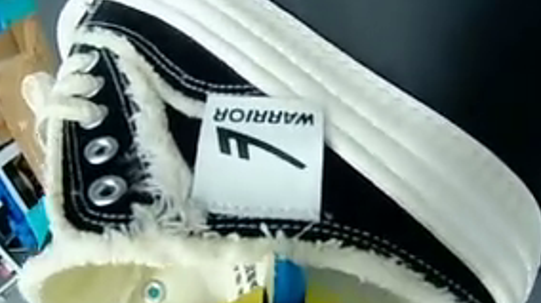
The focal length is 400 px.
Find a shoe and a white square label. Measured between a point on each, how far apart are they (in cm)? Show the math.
Shoe: pixel (427, 235), depth ≈ 10.2 cm
White square label: pixel (261, 141), depth ≈ 11.2 cm
Gap in the image plane ≈ 5.2 cm
Depth gap = 11.2 − 10.2 = 1.0 cm
Total distance = √(gap in the image plane² + depth gap²) = √(5.2² + 1.0²) = 5.3 cm
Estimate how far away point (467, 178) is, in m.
0.111
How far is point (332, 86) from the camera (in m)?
0.125
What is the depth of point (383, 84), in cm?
12.9
